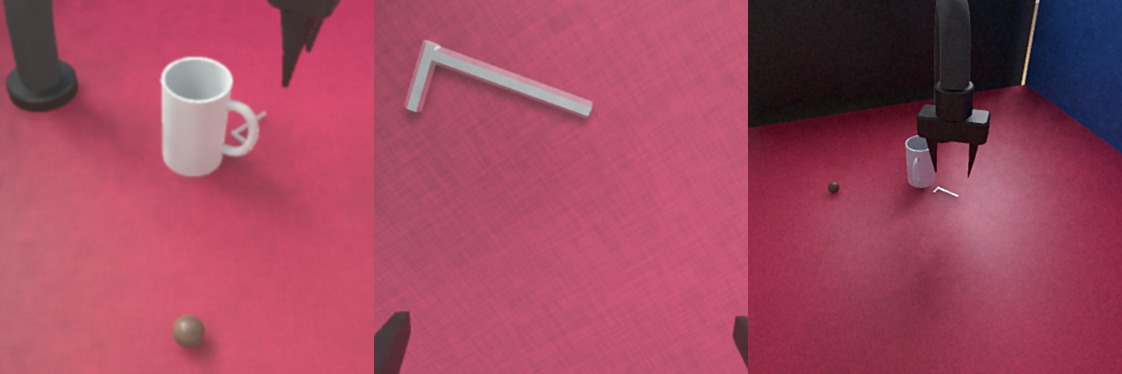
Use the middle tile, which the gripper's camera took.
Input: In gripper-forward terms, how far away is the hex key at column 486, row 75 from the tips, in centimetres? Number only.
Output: 8.5
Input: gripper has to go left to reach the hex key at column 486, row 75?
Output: yes
